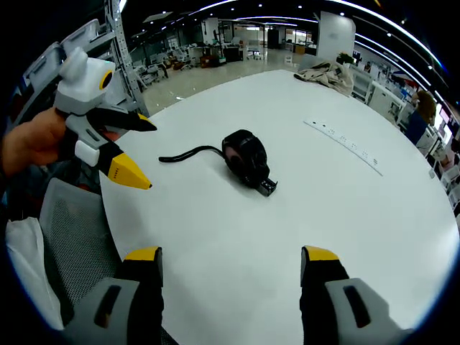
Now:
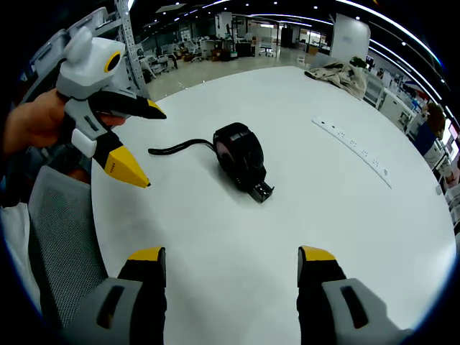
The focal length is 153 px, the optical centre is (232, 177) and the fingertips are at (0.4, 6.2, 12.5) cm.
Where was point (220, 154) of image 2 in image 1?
[229, 157]
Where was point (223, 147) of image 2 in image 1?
[232, 151]
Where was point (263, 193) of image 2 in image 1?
[268, 188]
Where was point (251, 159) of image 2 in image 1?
[258, 160]
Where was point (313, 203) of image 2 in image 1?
[312, 194]
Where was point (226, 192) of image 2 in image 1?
[236, 190]
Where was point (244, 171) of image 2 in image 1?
[252, 170]
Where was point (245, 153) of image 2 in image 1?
[252, 155]
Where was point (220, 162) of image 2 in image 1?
[228, 164]
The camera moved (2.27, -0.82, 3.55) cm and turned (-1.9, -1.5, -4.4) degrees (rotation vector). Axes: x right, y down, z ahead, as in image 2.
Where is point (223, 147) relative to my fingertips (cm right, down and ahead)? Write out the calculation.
In image 1: (232, 151)
Lens distortion: small
Without the rotation = (232, 151) rotated by (1.9, 1.5, 4.4) degrees = (238, 146)
Parallax in x = 238 - 223 = 15 px
Pixels from centre = 238 - 232 = 6 px
Depth = (focal length * move right - pixels from centre * move ahead) / parallax = (153 * 2.27 - 6 * 3.55) / 15 = (347.31 - 21.3) / 15 = 326.01 / 15 = 21.7 cm
Right of the camera = (x - centre x) * depth / focal length = (223 - 232) * 21.7 / 153 = -1.3 cm
Down from the camera = (y - centre y) * depth / focal length = (147 - 177) * 21.7 / 153 = -4.3 cm
From the fingertips = (right, down, depth) - fingertips = (-1.3, -4.3, 21.7) - (0.4, 6.2, 12.5) = (-1.7, -10.5, 9.2) cm
Between the fingers? no
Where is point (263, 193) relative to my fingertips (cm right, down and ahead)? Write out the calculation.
In image 1: (268, 188)
Lens distortion: small
Without the rotation = (268, 188) rotated by (1.9, 1.5, 4.4) degrees = (271, 186)
Parallax in x = 271 - 263 = 8 px, too small to triangulate
Depth: about 21.7 cm
Right of the camera = (x - centre x) * depth / focal length = (263 - 232) * 21.7 / 153 = 4.4 cm
Down from the camera = (y - centre y) * depth / focal length = (193 - 177) * 21.7 / 153 = 2.3 cm
From the fingertips = (right, down, depth) - fingertips = (4.4, 2.3, 21.7) - (0.4, 6.2, 12.5) = (4.0, -3.9, 9.2) cm
Between the fingers? no
